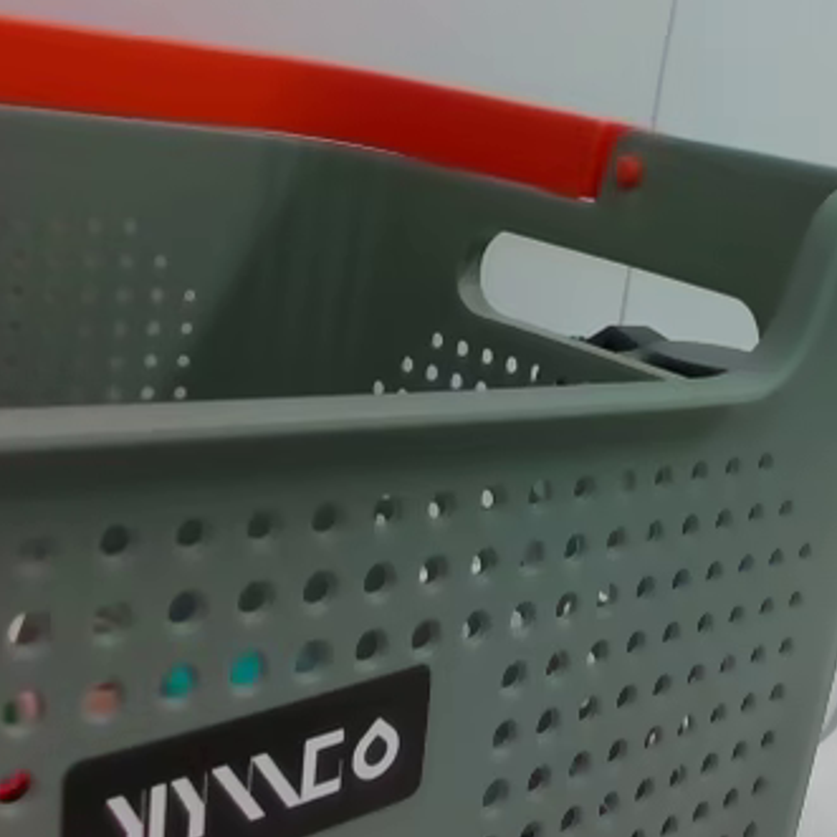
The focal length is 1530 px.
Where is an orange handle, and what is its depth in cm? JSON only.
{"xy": [211, 89], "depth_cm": 46.2}
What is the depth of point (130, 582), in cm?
19.4
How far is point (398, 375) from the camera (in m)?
0.472
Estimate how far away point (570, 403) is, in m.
0.235
